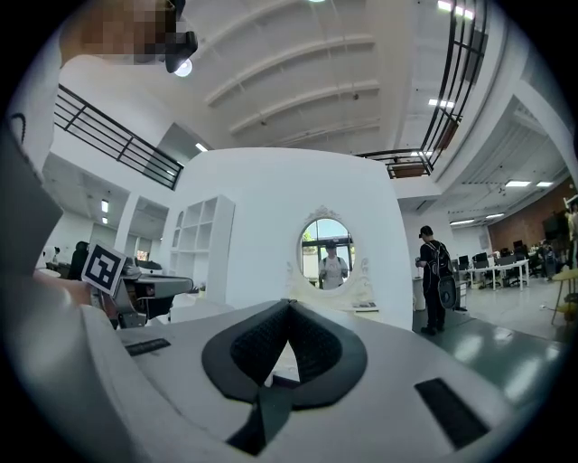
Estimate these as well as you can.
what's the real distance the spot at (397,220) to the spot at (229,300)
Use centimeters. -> Approximately 170.9 cm.
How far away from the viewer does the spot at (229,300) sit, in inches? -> That's 49.6 in.
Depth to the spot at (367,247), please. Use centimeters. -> Depth: 93.9 cm.
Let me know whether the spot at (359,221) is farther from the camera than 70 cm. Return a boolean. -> True
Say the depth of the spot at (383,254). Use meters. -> Approximately 0.883 m.
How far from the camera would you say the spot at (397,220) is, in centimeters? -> About 90.4 cm from the camera.
